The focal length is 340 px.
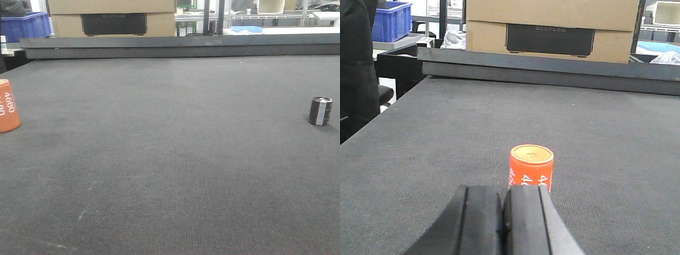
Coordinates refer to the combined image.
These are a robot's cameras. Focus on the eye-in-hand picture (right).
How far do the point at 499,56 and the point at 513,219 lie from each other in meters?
0.857

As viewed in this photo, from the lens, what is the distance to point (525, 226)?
0.293 ft

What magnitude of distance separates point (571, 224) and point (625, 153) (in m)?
0.235

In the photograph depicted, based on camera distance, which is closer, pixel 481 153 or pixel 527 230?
pixel 527 230

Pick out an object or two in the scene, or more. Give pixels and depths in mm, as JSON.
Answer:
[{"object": "blue crate", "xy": [390, 21], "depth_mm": 1471}, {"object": "orange cylinder", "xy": [531, 168], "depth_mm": 339}]

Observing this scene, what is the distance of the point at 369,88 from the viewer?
3.373 feet

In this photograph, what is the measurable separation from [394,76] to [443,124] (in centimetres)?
77.9

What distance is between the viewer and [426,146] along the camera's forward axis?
21.20 inches

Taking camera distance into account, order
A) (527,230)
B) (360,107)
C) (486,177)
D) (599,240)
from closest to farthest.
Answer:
(527,230), (599,240), (486,177), (360,107)

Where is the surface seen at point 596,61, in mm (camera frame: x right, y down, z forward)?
(232, -177, 929)

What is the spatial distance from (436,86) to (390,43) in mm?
698

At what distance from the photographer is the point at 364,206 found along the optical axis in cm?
38.3

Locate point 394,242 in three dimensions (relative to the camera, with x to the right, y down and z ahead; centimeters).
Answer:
(-11.0, 10.9, 33.2)

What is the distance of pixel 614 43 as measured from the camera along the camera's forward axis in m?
0.949

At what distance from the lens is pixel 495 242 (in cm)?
8.4

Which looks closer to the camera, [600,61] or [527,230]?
[527,230]

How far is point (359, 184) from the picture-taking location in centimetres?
42.2

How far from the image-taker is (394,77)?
131.8cm
